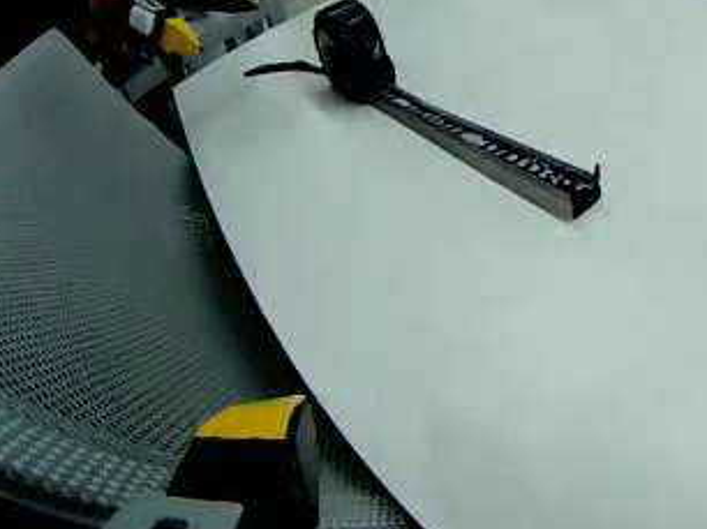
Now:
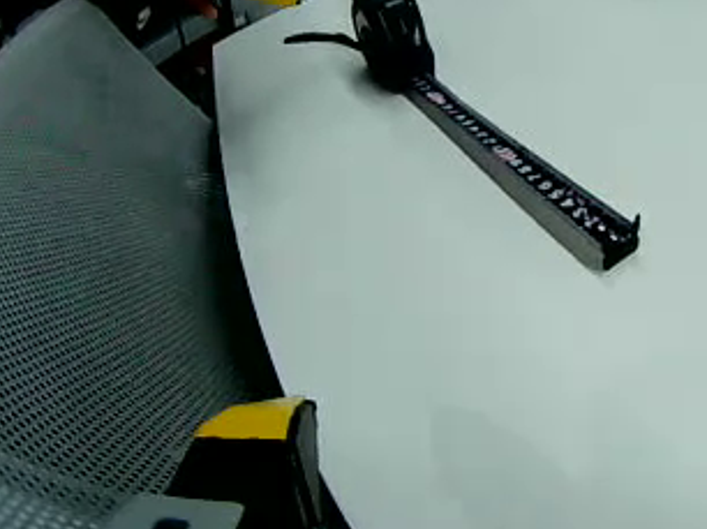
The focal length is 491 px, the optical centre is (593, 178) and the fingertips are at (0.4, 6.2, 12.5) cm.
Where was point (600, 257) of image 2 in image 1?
[568, 207]
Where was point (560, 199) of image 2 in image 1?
[527, 166]
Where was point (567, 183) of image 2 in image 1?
[531, 153]
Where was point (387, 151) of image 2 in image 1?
[359, 155]
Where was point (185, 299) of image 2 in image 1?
[188, 302]
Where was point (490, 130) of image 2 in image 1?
[455, 121]
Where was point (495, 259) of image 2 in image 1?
[475, 224]
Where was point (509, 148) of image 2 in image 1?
[474, 133]
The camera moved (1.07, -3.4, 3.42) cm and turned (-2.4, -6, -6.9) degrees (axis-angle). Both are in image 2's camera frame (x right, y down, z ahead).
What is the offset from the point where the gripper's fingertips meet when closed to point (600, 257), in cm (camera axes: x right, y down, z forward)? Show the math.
Same point in image 1: (568, 207)
Lens distortion: small
Corrected for the turn = (568, 207) rotated by (2.4, 6, 6.9) degrees = (617, 186)
Shift in y = 186 - 257 = -71 px
Pixels from centre = 186 - 178 = 8 px
Depth = (focal length · move down - pixels from centre · move ahead) / shift = (491 · (-3.4) - 8 · 3.42) / (-71) = (-1669.4 - 27.36) / (-71) = -1696.76 / (-71) = 23.9 cm
Right of the camera = (x - centre x) · depth / focal length = (600 - 593) · 23.9 / 491 = 0.3 cm
Down from the camera = (y - centre y) · depth / focal length = (257 - 178) · 23.9 / 491 = 3.8 cm
From the fingertips = (right, down, depth) - fingertips = (0.3, 3.8, 23.9) - (0.4, 6.2, 12.5) = (-0.1, -2.4, 11.4) cm
Would the fingertips close on that exact spot? no
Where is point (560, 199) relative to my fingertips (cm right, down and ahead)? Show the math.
Same point in image 1: (527, 166)
Lens distortion: small
Corrected for the turn = (527, 166) rotated by (2.4, 6, 6.9) degrees = (582, 141)
Shift in y = 141 - 199 = -58 px
Pixels from centre = 141 - 178 = -37 px
Depth = (focal length · move down - pixels from centre · move ahead) / shift = (491 · (-3.4) - (-37) · 3.42) / (-58) = (-1669.4 - (-126.54)) / (-58) = -1542.86 / (-58) = 26.6 cm
Right of the camera = (x - centre x) · depth / focal length = (560 - 593) · 26.6 / 491 = -1.8 cm
Down from the camera = (y - centre y) · depth / focal length = (199 - 178) · 26.6 / 491 = 1.1 cm
From the fingertips = (right, down, depth) - fingertips = (-1.8, 1.1, 26.6) - (0.4, 6.2, 12.5) = (-2.2, -5.1, 14.1) cm
Would the fingertips close on that exact spot? no
